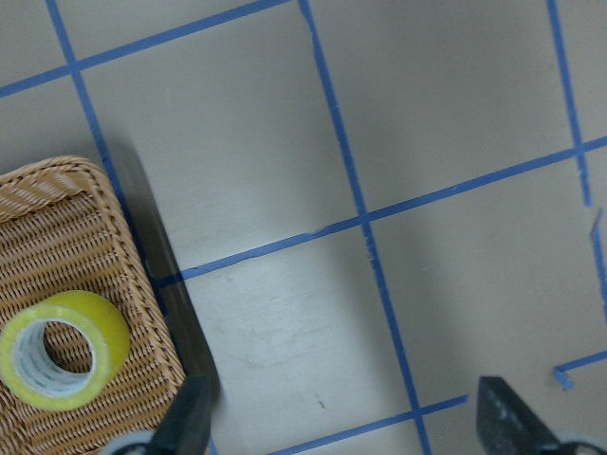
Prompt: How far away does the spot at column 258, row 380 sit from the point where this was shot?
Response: 19.9 inches

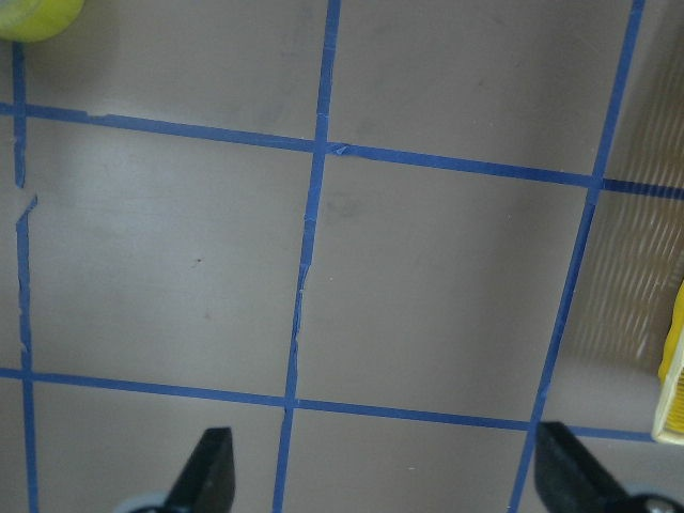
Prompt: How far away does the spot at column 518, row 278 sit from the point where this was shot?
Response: 17.6 inches

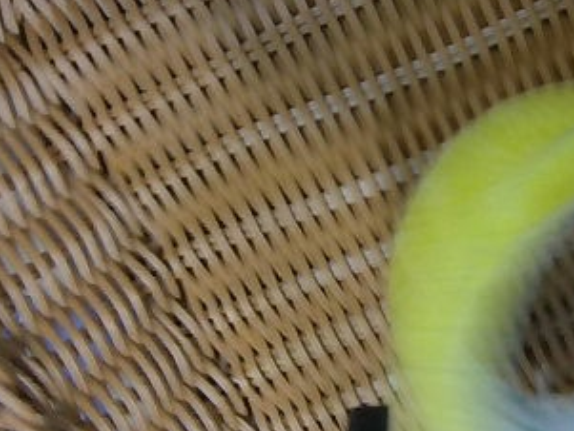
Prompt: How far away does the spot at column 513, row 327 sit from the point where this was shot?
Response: 10.4 inches

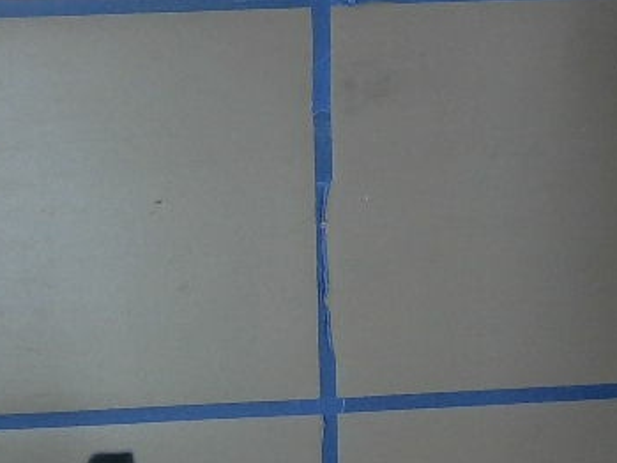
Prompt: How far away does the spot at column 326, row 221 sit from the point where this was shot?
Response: 18.5 inches

